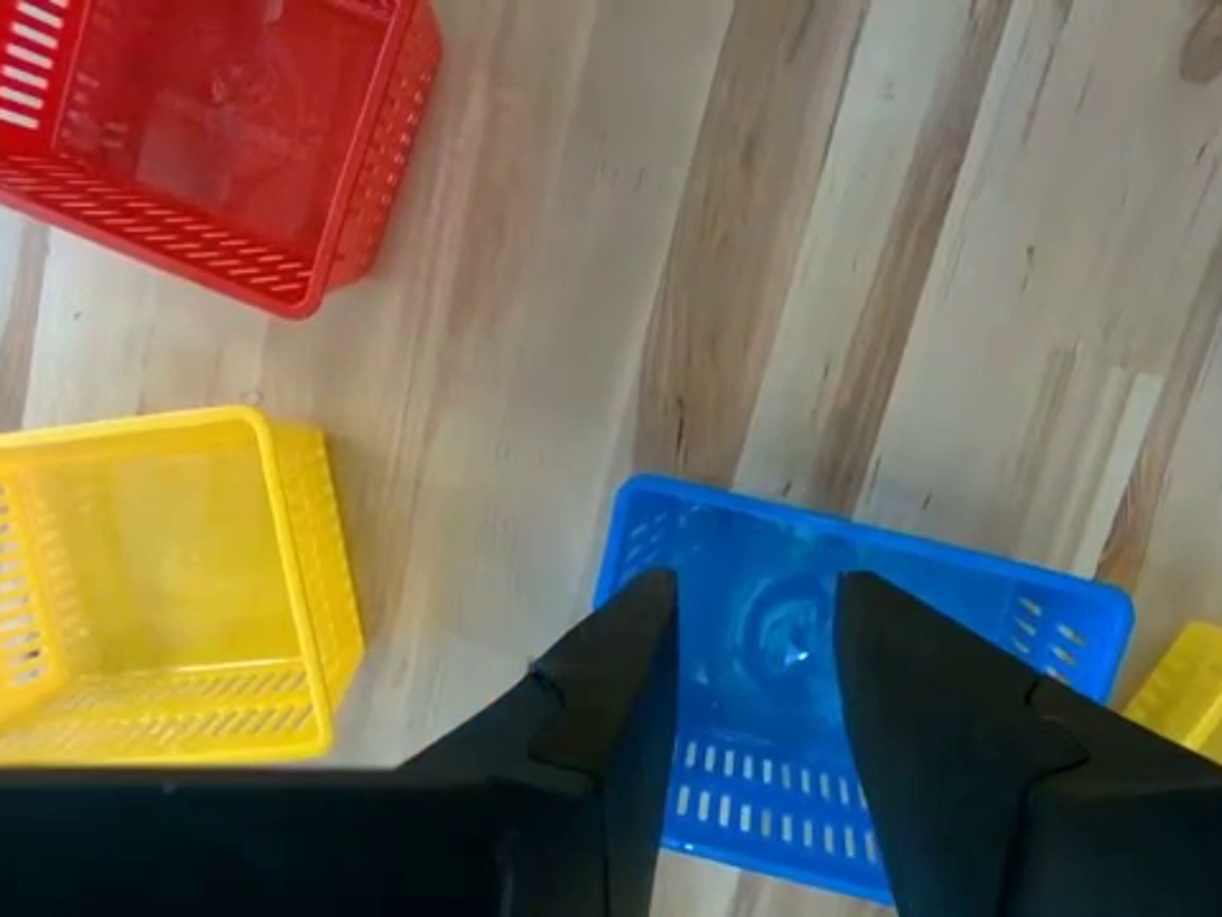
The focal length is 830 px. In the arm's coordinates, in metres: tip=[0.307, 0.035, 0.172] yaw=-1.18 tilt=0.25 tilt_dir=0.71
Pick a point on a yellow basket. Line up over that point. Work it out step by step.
Yellow basket: pixel (115, 612)
Where the gripper would land: (769, 460)
Error right in the image ~ -0.255 m
Error up in the image ~ -0.060 m
Image right, in the arm's axes = (cos(yaw), sin(yaw)) = (cos(-1.18), sin(-1.18)) = (0.381, -0.925)
Image up, in the arm's axes = (-sin(yaw), cos(yaw)) = (0.925, 0.381)
Move = error right * image right + error up * image up = -0.255 * (0.381, -0.925) + (-0.060) * (0.925, 0.381) = (-0.153, 0.213) m
Goal = tip + move = (0.307, 0.035) + (-0.153, 0.213) = (0.154, 0.248) m
Length of the move = sqrt((-0.153)**2 + 0.213**2) = 0.262 m
Lined up before the move (within 0.02 m)? 0.262 >= 0.02, so no
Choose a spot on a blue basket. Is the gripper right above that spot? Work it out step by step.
Blue basket: pixel (767, 801)
Where the gripper would land: (769, 460)
Error right in the image ~ 0.000 m
Error up in the image ~ -0.120 m
Image right, in the arm's axes = (cos(yaw), sin(yaw)) = (cos(-1.18), sin(-1.18)) = (0.381, -0.925)
Image up, in the arm's axes = (-sin(yaw), cos(yaw)) = (0.925, 0.381)
Move = error right * image right + error up * image up = 0.000 * (0.381, -0.925) + (-0.120) * (0.925, 0.381) = (-0.111, -0.046) m
Goal = tip + move = (0.307, 0.035) + (-0.111, -0.046) = (0.196, -0.011) m
Length of the move = sqrt((-0.111)**2 + (-0.046)**2) = 0.120 m
Lined up (within 0.02 m)? 0.120 >= 0.02, so no
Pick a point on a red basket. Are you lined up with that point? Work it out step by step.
Red basket: pixel (189, 126)
Where the gripper would land: (769, 460)
Error right in the image ~ -0.205 m
Error up in the image ~ 0.119 m
Image right, in the arm's axes = (cos(yaw), sin(yaw)) = (cos(-1.18), sin(-1.18)) = (0.381, -0.925)
Image up, in the arm's axes = (-sin(yaw), cos(yaw)) = (0.925, 0.381)
Move = error right * image right + error up * image up = -0.205 * (0.381, -0.925) + 0.119 * (0.925, 0.381) = (0.032, 0.235) m
Goal = tip + move = (0.307, 0.035) + (0.032, 0.235) = (0.339, 0.270) m
Length of the move = sqrt(0.032**2 + 0.235**2) = 0.237 m
Lined up (within 0.02 m)? 0.237 >= 0.02, so no
